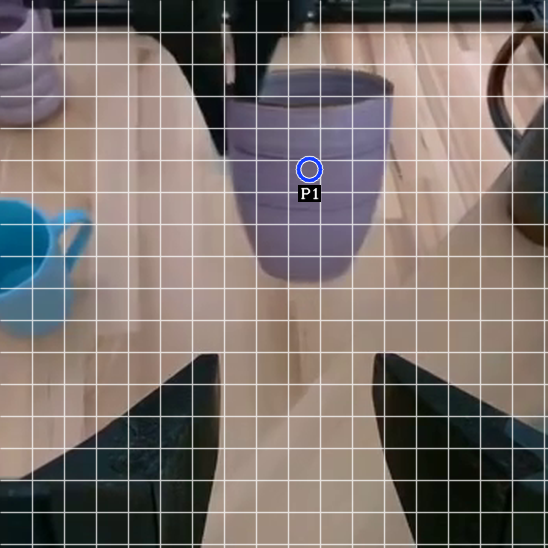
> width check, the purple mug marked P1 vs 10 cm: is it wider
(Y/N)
N.
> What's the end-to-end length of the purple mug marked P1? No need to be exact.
11 cm.
